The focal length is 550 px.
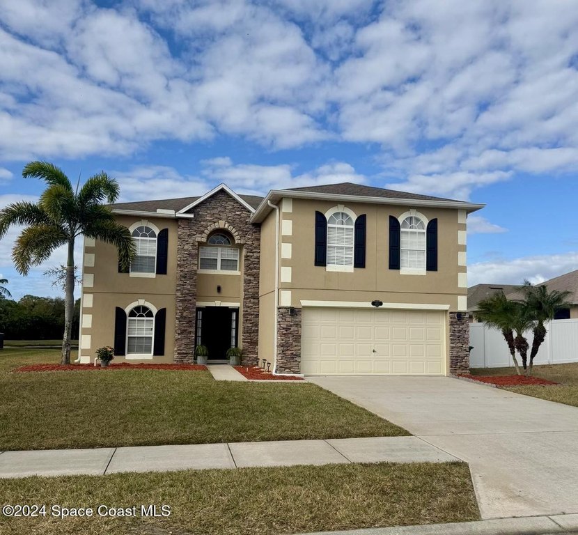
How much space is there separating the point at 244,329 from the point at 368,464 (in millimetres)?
13570

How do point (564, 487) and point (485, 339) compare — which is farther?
point (485, 339)

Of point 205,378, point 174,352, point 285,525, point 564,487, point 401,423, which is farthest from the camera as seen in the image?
point 174,352

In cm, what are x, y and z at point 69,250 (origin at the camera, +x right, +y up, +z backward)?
(-730, 57, -1812)

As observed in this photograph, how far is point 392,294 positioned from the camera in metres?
17.6

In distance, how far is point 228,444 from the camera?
26.3 feet

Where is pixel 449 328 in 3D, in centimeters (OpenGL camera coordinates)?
(525, -199, -1784)

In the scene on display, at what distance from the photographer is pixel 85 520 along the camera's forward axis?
16.4 feet

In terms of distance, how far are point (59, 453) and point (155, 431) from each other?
1562mm

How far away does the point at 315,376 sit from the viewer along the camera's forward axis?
1689 centimetres

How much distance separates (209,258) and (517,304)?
10942mm

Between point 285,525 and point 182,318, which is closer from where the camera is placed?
point 285,525

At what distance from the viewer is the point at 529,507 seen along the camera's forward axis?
565 cm

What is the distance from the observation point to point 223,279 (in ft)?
68.2

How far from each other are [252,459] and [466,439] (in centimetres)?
356

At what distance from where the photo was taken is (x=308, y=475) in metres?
6.43

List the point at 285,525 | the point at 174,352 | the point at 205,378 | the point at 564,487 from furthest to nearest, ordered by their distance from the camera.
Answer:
the point at 174,352
the point at 205,378
the point at 564,487
the point at 285,525

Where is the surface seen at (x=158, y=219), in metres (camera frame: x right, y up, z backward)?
(-4.78, 1.75, -20.00)

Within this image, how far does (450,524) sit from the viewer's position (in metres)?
5.21

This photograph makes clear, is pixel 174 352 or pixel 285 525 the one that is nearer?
pixel 285 525

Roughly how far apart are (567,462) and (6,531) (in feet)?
22.0

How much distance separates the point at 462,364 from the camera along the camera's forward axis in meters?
17.8

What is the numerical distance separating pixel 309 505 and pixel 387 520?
0.78 meters
